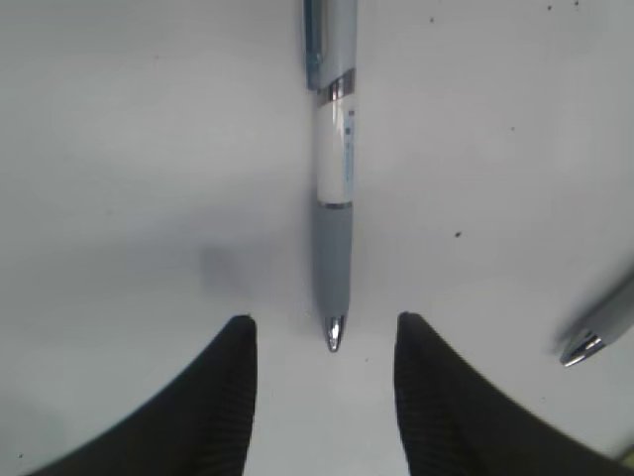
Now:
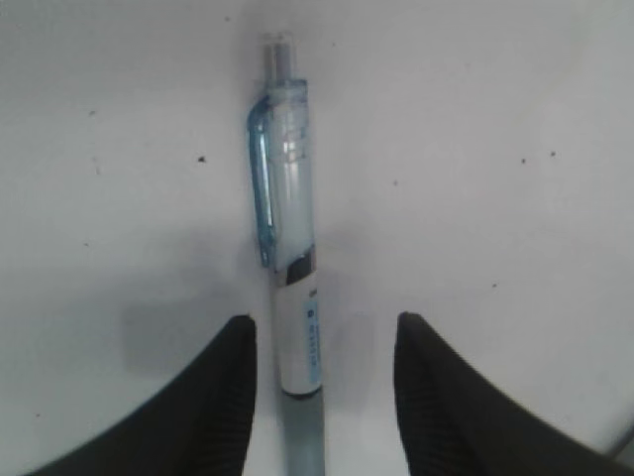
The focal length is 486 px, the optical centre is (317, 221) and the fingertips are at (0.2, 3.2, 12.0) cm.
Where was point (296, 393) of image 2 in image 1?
[331, 202]
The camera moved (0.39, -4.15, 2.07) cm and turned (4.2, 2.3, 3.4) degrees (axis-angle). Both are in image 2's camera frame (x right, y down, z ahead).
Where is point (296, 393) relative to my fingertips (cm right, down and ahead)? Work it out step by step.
Match in image 1: (331, 202)
Lens distortion: small
Without the rotation = (331, 202) rotated by (-4.2, -2.3, -3.4) degrees = (311, 237)
Parallax in y = 237 − 393 = -156 px
Pixels from centre = 237 − 221 = 16 px
Depth = (focal length × move down − pixels from centre × move ahead) ÷ parallax = (486 × (-4.15) − 16 × 2.07) ÷ (-156) = (-2016.9 − 33.12) ÷ (-156) = -2050.02 ÷ (-156) = 13.1 cm
Right of the camera = (x − centre x) × depth ÷ focal length = (296 − 317) × 13.1 ÷ 486 = -0.6 cm
Down from the camera = (y − centre y) × depth ÷ focal length = (393 − 221) × 13.1 ÷ 486 = 4.6 cm
From the fingertips = (right, down, depth) − fingertips = (-0.6, 4.6, 13.1) − (0.2, 3.2, 12.0) = (-0.8, 1.4, 1.1) cm
If I closed now, would that point be between the fingertips? maybe
